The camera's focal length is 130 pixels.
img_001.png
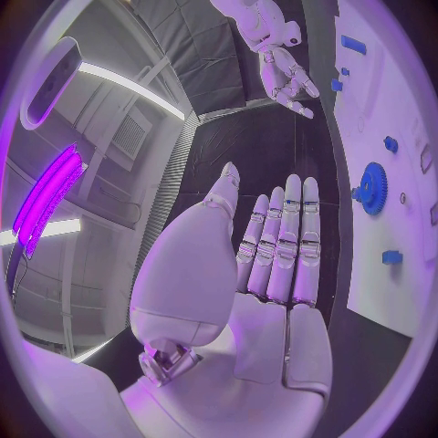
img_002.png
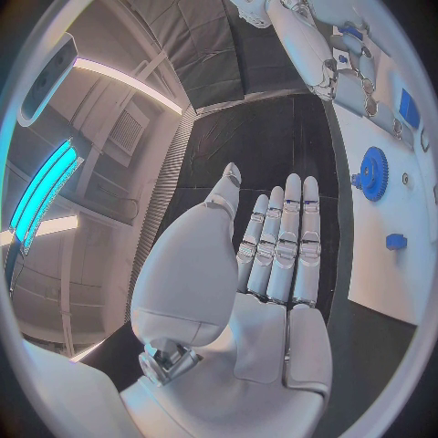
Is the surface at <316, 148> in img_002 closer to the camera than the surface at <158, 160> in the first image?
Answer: Yes.
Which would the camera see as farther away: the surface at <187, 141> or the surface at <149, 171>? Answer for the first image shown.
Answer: The surface at <149, 171>.
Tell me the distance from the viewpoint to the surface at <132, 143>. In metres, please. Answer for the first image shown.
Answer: 1.64 meters.
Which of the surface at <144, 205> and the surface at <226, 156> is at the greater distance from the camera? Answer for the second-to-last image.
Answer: The surface at <144, 205>.
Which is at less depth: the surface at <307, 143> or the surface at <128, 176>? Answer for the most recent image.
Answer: The surface at <307, 143>.
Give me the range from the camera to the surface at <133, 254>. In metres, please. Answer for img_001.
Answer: 1.52 meters.
